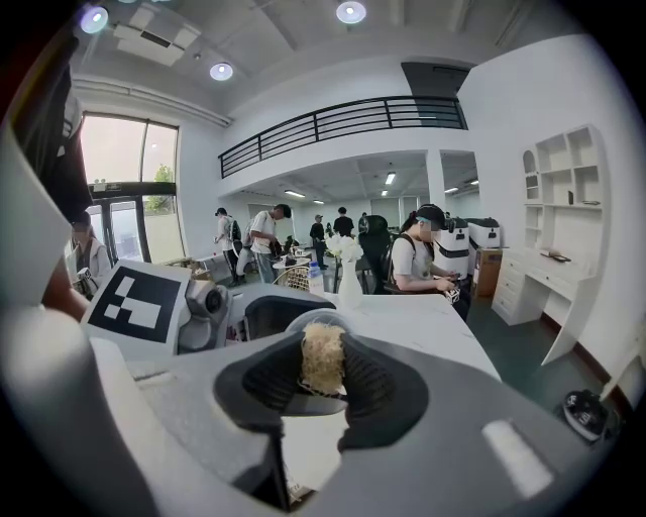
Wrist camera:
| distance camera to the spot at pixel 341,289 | 24.6in |
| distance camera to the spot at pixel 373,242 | 53.0in |
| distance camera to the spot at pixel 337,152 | 101.3in |
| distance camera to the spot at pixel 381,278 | 49.8in |
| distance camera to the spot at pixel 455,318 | 17.0in |
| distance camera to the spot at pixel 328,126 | 102.9in |
